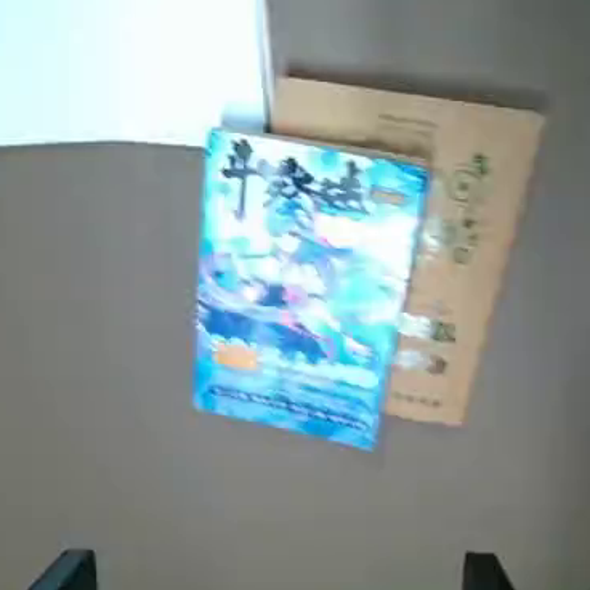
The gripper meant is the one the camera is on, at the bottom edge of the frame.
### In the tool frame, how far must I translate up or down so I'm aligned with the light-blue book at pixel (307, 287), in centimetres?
6.5 up

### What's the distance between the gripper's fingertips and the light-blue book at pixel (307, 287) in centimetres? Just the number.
28.9

